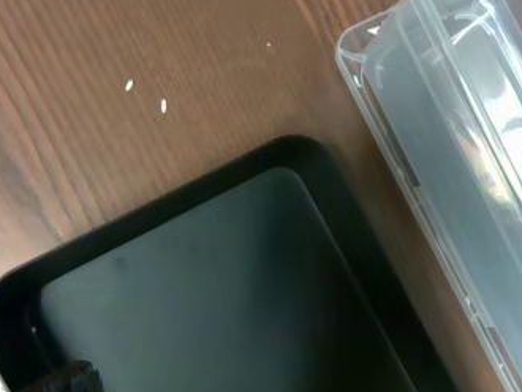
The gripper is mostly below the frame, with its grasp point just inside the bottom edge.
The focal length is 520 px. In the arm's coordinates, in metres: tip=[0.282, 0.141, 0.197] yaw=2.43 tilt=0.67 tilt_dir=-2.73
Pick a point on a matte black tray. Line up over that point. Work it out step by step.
Matte black tray: pixel (226, 299)
Going straight down, the gripper lands at: (200, 310)
Offset right in the image ≈ 0.014 m
Offset up in the image ≈ 0.007 m
Image right, in the arm's axes = (cos(yaw), sin(yaw)) = (cos(2.43), sin(2.43)) = (-0.757, 0.653)
Image up, in the arm's axes = (-sin(yaw), cos(yaw)) = (-0.653, -0.757)
Move = offset right × image right + offset up × image up = 0.014 × (-0.757, 0.653) + 0.007 × (-0.653, -0.757) = (-0.015, 0.004) m
Target = tip + move = (0.282, 0.141) + (-0.015, 0.004) = (0.267, 0.145) m
Distance to move = √((-0.015)² + 0.004²) = 0.016 m
Lined up before moving (within 0.02 m)? 0.016 < 0.02, so yes
